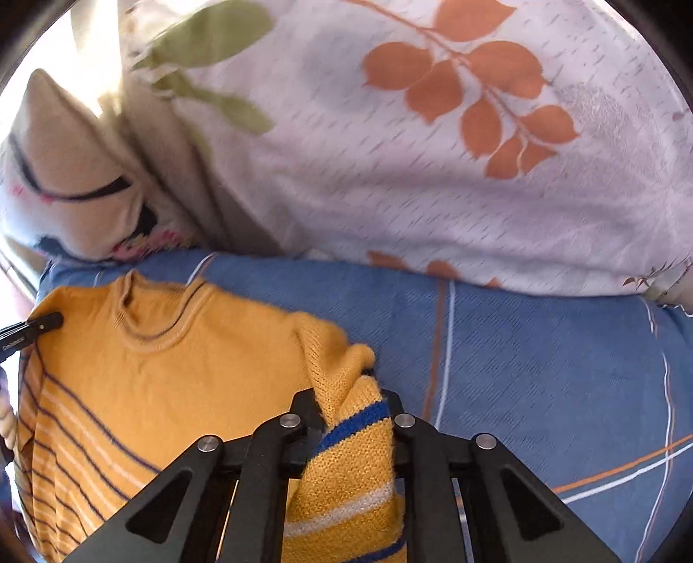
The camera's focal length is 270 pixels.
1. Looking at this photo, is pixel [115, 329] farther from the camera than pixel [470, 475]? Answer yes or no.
yes
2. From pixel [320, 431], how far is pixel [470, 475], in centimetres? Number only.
5.1
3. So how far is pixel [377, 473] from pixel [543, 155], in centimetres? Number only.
12.9
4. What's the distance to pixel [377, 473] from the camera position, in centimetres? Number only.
6.4
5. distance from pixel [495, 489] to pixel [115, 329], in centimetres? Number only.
30.7
